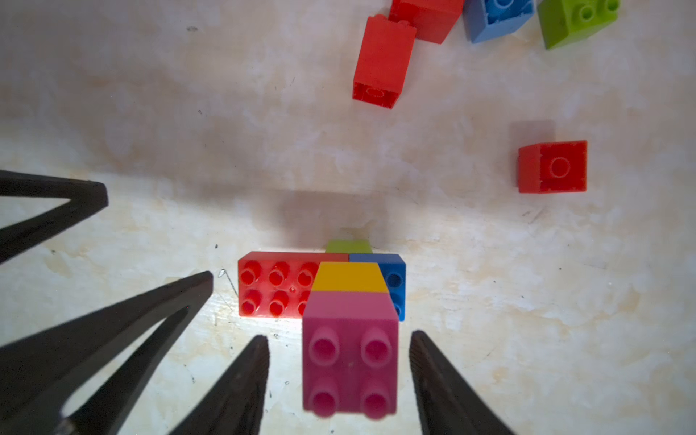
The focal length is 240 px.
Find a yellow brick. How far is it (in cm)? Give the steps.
Location: (348, 277)
Opposite edges: (315, 276), (383, 278)
Size in pixels = √((383 - 315)² + (278 - 276)²) = 68 px
Actual size ≈ 3.2 cm
Depth = focal length · actual size / size in pixels = 240 · 3.2 / 68 = 11.3 cm
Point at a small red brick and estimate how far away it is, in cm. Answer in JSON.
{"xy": [551, 166], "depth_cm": 16.6}
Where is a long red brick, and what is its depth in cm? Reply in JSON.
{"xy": [274, 286], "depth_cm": 13.8}
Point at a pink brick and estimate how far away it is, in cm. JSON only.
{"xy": [349, 361], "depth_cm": 7.6}
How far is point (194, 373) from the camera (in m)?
0.21
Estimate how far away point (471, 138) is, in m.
0.19
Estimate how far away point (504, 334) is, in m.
0.20
